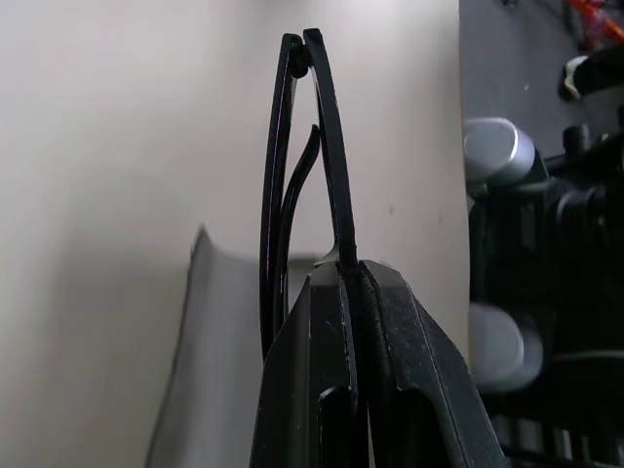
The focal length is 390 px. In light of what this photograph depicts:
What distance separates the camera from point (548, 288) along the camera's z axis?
0.355 m

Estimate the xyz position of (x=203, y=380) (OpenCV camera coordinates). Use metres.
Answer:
(-0.050, 0.068, 0.179)

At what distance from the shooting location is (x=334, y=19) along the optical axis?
0.259 meters

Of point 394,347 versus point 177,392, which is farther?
point 177,392

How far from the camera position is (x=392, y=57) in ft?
0.882

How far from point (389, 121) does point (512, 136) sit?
239mm

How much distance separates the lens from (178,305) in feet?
0.600

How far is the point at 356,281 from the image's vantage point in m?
0.083

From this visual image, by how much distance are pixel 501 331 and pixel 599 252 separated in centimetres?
10.9

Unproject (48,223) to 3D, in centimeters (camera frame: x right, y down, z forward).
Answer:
(-12.0, -0.7, 17.3)

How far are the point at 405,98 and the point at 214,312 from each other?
19.2 cm

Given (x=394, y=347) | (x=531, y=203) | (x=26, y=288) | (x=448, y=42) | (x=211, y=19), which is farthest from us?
(x=531, y=203)

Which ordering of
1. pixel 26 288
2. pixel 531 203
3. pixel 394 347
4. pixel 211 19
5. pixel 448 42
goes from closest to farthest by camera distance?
pixel 394 347
pixel 26 288
pixel 211 19
pixel 448 42
pixel 531 203

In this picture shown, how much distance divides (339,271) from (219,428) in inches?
5.23

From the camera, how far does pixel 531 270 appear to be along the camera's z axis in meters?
0.360

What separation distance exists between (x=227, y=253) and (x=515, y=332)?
29.4 centimetres

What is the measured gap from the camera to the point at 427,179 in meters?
0.255

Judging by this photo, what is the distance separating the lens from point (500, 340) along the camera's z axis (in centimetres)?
35.8

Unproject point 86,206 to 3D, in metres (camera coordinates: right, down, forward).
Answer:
(-0.107, -0.015, 0.180)

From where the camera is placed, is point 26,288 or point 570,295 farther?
point 570,295

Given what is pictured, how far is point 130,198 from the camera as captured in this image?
0.187 metres

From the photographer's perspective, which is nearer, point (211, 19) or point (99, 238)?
point (99, 238)

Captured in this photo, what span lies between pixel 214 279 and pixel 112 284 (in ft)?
0.153
